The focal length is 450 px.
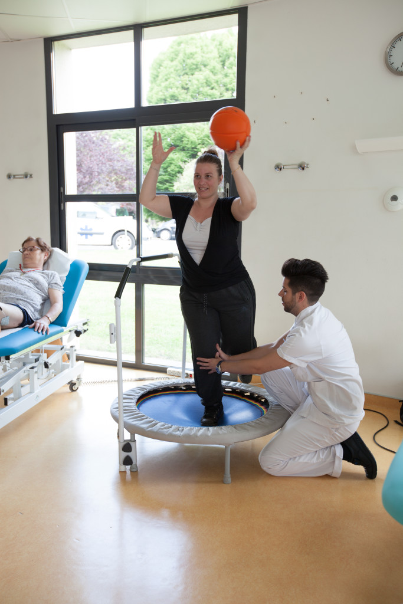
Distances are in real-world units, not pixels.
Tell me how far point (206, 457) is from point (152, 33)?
10.7ft

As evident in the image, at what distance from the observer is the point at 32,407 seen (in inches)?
125

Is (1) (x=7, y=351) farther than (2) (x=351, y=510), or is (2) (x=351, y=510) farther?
(1) (x=7, y=351)

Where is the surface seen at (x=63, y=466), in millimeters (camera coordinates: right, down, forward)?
(-725, 866, 2371)

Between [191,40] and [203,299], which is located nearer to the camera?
[203,299]

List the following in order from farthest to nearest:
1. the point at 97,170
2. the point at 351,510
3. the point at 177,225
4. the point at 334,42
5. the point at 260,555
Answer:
1. the point at 97,170
2. the point at 334,42
3. the point at 177,225
4. the point at 351,510
5. the point at 260,555

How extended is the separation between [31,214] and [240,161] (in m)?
1.99

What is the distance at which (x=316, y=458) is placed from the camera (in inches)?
89.5

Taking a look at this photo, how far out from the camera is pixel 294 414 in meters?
2.40

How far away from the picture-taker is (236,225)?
2.31 metres

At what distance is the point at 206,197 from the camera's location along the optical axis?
229cm

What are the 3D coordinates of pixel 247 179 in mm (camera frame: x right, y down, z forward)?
(213, -566, 2088)

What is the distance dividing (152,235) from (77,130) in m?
1.15

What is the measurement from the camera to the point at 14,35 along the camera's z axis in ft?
12.5

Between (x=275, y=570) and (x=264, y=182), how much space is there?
2.53 meters

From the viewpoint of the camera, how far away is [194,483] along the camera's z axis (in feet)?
7.32

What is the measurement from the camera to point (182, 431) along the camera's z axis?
7.23 feet

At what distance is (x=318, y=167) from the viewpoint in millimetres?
3188

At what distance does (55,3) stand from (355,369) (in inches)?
127

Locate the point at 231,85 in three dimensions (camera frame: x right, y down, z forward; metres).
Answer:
(0.22, -1.63, 3.40)

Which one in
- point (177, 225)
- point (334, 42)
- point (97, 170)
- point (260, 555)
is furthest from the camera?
point (97, 170)

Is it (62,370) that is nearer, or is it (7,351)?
(7,351)

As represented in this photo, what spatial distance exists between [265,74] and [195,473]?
2.72m
